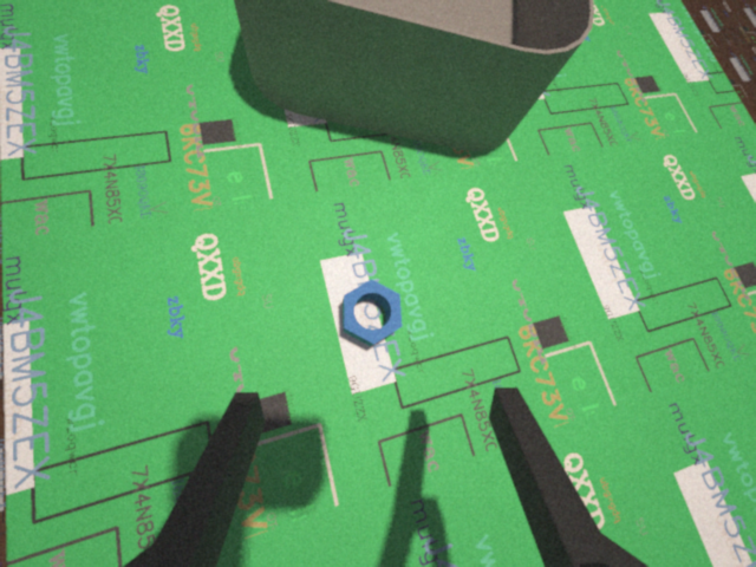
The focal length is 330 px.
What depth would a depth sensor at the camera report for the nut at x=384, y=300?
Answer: 19.5 centimeters.
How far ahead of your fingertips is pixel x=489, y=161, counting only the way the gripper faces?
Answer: 17.3 centimeters forward.
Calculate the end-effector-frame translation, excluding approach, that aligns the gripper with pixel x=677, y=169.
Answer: 24.9 centimeters right and 5.1 centimeters up, roughly.
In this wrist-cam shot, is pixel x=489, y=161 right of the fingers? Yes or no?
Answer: yes
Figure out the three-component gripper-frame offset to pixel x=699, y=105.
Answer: Move the gripper 29.2 centimeters right, 9.7 centimeters up and 24.8 centimeters forward.
